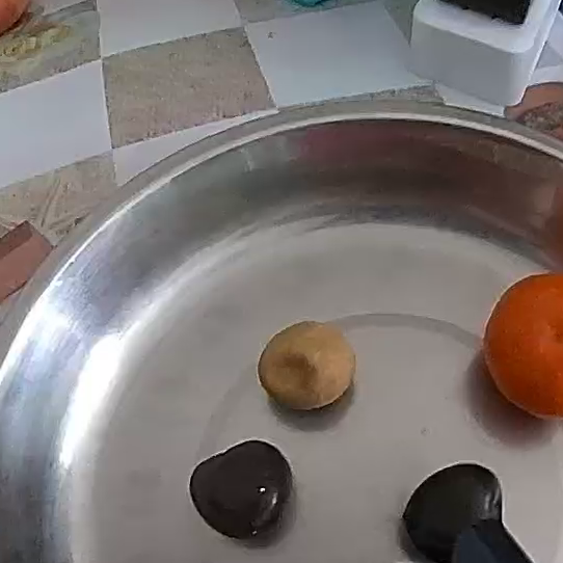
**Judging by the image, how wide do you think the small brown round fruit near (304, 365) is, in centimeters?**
That'd be about 2.6 cm.

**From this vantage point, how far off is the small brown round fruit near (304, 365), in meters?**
0.169 m.

